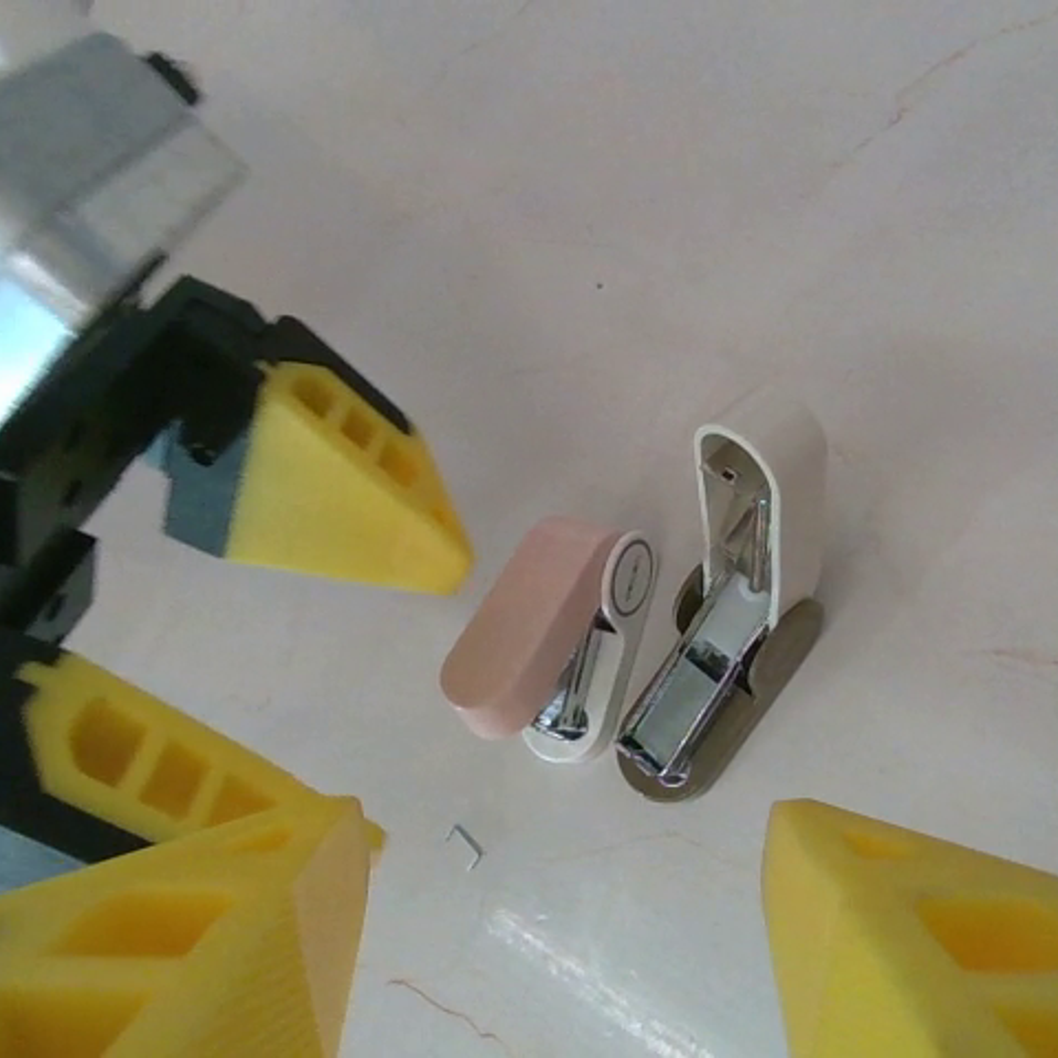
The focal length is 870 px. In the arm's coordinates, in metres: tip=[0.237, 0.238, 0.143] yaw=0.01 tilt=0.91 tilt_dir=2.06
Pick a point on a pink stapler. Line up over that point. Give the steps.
Pink stapler: at (538, 629)
Where the gripper would land: (846, 825)
Error right in the picture ~ -0.063 m
Error up in the picture ~ 0.046 m
Picture right, in the arm's axes = (cos(yaw), sin(yaw)) = (cos(0.01), sin(0.01)) = (1.000, 0.010)
Picture up, in the arm's axes = (-sin(yaw), cos(yaw)) = (-0.010, 1.000)
Move = error right * picture right + error up * picture up = -0.063 * (1.000, 0.010) + 0.046 * (-0.010, 1.000) = (-0.063, 0.045) m
New position = tip + move = (0.237, 0.238) + (-0.063, 0.045) = (0.174, 0.283) m
Distance to move = sqrt((-0.063)**2 + 0.045**2) = 0.077 m
Lined up already (within 0.02 m)? 0.077 >= 0.02, so no
